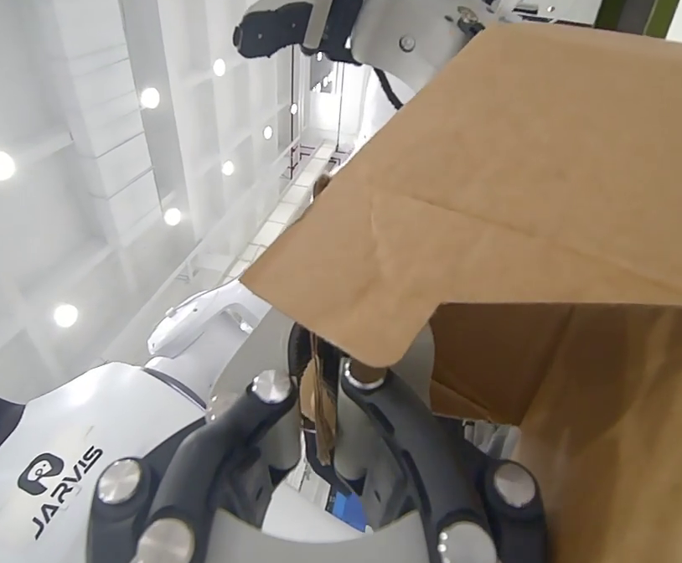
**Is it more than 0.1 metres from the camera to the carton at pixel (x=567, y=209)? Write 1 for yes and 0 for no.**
0

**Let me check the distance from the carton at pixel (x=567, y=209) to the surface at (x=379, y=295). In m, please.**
About 0.036 metres apart.

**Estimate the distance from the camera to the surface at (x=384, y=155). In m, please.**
Somewhere near 0.083 metres.

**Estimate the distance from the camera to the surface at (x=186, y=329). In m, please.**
Around 0.505 metres.

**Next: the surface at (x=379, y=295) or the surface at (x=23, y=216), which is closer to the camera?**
The surface at (x=379, y=295) is closest.

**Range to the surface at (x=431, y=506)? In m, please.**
Maybe 0.061 metres.

